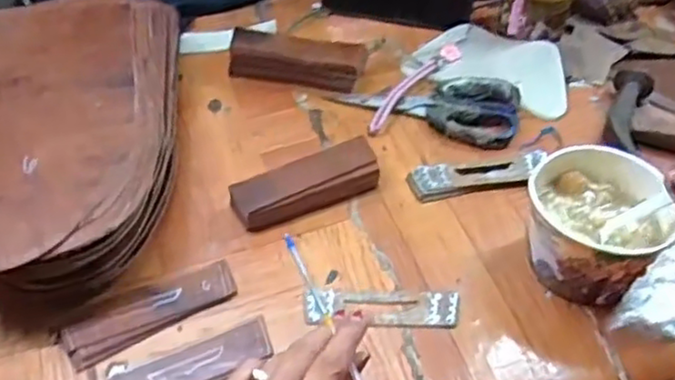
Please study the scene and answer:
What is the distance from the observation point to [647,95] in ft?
2.049

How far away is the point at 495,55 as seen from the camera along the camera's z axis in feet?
2.241

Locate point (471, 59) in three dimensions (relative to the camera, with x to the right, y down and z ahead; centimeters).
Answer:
(13.8, -13.4, 69.1)

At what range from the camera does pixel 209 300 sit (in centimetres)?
49.3

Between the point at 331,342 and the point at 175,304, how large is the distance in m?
0.162

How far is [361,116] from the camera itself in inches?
24.82

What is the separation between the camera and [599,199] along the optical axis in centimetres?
48.9

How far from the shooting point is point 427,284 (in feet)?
1.639

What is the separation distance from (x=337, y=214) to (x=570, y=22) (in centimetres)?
35.9

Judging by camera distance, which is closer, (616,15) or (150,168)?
(150,168)

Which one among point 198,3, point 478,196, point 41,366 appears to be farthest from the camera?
point 198,3

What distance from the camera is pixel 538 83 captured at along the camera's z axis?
652 millimetres

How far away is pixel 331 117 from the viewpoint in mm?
636

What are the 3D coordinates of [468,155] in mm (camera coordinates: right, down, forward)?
(116, -31, 596)

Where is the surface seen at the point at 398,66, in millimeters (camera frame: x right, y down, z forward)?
(63, -126, 685)

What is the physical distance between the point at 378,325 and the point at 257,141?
226mm

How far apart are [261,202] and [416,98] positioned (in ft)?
0.639

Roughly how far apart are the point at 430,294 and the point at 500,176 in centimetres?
13.2

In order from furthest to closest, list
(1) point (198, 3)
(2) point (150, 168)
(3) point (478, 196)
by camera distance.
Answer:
(1) point (198, 3), (3) point (478, 196), (2) point (150, 168)

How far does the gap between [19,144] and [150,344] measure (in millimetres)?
183

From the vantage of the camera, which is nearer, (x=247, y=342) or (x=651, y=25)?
(x=247, y=342)

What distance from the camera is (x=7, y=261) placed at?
0.429 m
